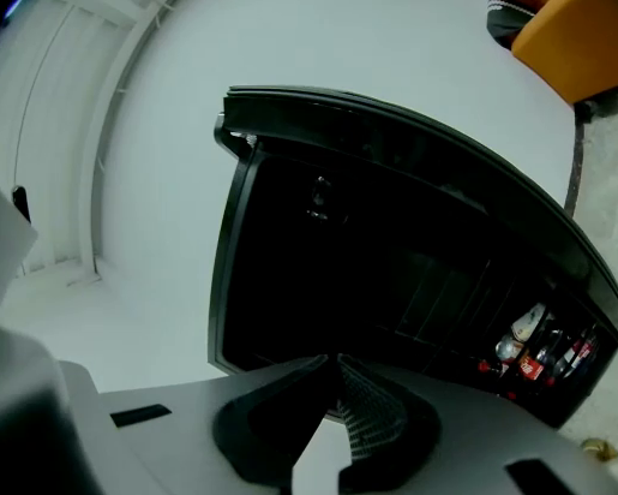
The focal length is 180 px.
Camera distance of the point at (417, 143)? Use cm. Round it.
12

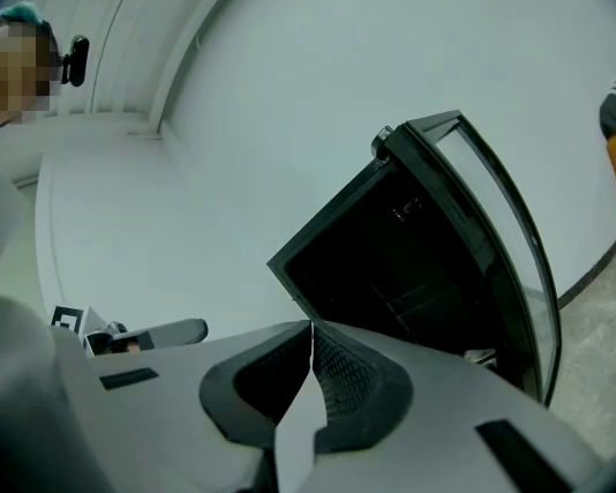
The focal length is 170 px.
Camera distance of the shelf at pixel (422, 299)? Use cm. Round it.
55

